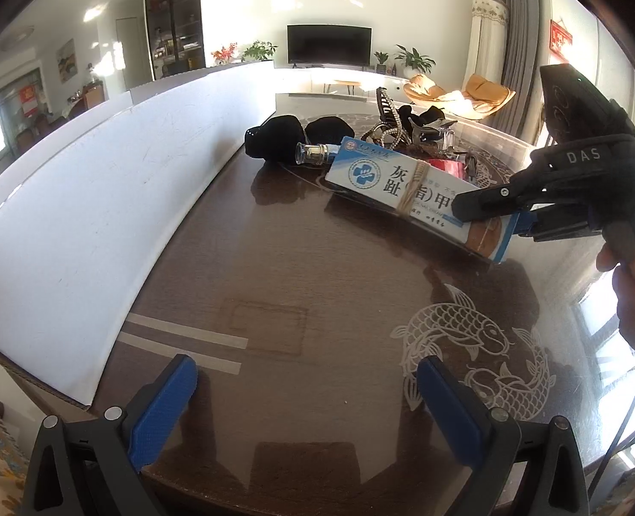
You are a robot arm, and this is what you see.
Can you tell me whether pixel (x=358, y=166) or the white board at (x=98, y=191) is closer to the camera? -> white board at (x=98, y=191)
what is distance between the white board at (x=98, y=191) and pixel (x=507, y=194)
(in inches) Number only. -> 8.5
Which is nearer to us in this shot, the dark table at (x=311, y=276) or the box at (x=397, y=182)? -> dark table
